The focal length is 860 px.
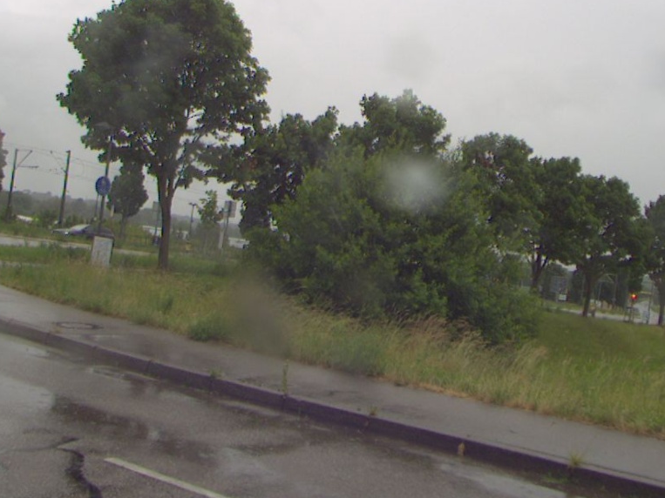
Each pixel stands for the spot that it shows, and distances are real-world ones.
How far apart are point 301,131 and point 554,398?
25244 mm

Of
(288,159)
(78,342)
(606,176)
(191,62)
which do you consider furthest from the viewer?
(606,176)

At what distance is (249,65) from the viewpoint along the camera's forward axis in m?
28.0

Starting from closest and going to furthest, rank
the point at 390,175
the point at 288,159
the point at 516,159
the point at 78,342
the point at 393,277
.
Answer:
the point at 78,342, the point at 393,277, the point at 390,175, the point at 288,159, the point at 516,159

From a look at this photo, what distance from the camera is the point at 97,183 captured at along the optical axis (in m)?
26.4

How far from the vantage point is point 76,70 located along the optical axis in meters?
27.6

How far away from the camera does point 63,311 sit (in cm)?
1395

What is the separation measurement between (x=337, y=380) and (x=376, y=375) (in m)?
0.52

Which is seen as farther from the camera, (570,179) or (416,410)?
(570,179)

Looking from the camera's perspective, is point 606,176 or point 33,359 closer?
point 33,359

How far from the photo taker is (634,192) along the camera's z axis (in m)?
62.1

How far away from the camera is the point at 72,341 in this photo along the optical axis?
431 inches

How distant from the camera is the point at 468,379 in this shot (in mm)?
10886

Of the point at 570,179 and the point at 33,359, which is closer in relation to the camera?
the point at 33,359

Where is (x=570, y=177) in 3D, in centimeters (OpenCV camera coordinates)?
(1537, -446, 5552)

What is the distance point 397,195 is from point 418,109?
21114 mm

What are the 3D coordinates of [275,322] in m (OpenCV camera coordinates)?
(-0.95, 1.19, 14.43)

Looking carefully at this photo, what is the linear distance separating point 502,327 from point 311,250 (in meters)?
5.66

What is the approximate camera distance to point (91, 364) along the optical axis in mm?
10310

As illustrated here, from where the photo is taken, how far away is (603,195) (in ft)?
202

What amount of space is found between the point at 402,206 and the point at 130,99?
9071 mm

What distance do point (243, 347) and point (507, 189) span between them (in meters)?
37.7

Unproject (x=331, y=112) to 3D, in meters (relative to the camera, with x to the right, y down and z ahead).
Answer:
(-0.04, -5.48, 35.99)
